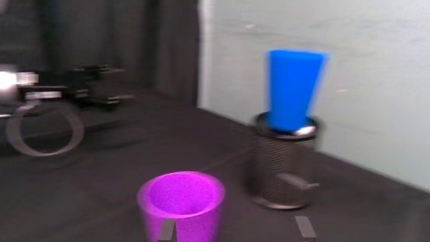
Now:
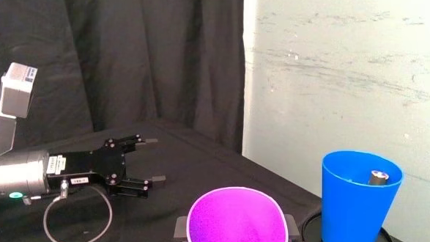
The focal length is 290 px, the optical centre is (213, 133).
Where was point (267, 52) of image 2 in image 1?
[223, 22]
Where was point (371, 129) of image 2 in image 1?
hidden
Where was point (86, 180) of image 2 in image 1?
[58, 94]
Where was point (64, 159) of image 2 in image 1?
[37, 74]
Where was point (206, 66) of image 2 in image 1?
[166, 33]
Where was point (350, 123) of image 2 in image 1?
hidden
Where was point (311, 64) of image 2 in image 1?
[263, 31]
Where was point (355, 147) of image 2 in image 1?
hidden
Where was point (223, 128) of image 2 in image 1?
[182, 95]
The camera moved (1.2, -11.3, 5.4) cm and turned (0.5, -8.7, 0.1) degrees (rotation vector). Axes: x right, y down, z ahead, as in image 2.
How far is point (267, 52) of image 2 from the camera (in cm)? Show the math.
Match in image 1: (223, 22)
Lens distortion: small
With the camera's turn undone = (223, 22) rotated by (-0.5, 8.7, -0.1) degrees = (267, 23)
Shift in y = 23 - 52 = -29 px
Pixels from centre = 23 - 133 = -110 px
Depth = (focal length * move down - pixels from centre * move ahead) / shift = (290 * (-11.3) - (-110) * 5.4) / (-29) = (-3277 - (-594)) / (-29) = -2683 / (-29) = 92.5 cm
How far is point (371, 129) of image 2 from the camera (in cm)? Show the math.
Match in image 1: hidden, so can't triangulate
Estimated depth ~ 70.4 cm
